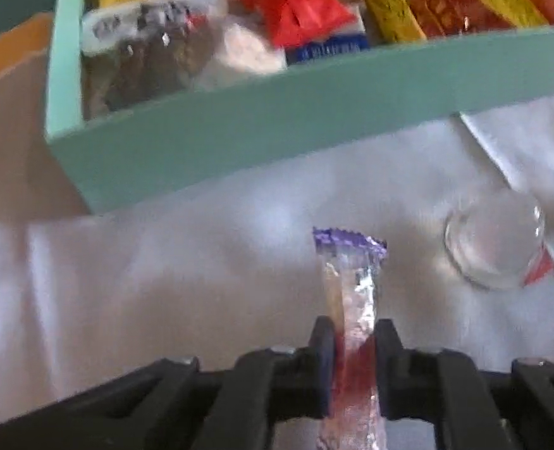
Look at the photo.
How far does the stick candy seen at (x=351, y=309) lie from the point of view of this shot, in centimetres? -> Measured from the camera, the stick candy seen at (x=351, y=309) is 13.9cm away.
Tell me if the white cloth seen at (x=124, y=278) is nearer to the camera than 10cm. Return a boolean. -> false
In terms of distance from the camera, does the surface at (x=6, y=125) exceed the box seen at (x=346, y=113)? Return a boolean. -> true
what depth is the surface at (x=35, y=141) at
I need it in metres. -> The camera is separated from the surface at (x=35, y=141) by 0.241m.
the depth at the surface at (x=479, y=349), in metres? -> In camera coordinates, the surface at (x=479, y=349) has a depth of 0.180m.
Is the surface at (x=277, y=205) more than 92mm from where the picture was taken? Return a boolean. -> true
